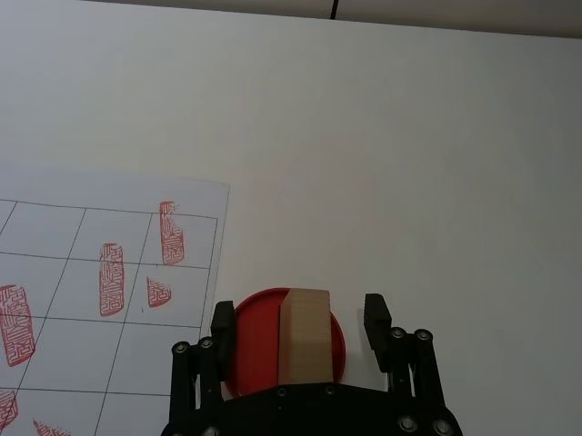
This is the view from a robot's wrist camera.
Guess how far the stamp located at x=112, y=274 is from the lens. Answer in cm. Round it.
about 21 centimetres
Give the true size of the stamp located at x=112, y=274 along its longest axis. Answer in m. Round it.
about 0.04 metres
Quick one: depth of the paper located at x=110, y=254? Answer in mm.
about 210 millimetres
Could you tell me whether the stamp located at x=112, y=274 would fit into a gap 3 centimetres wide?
yes
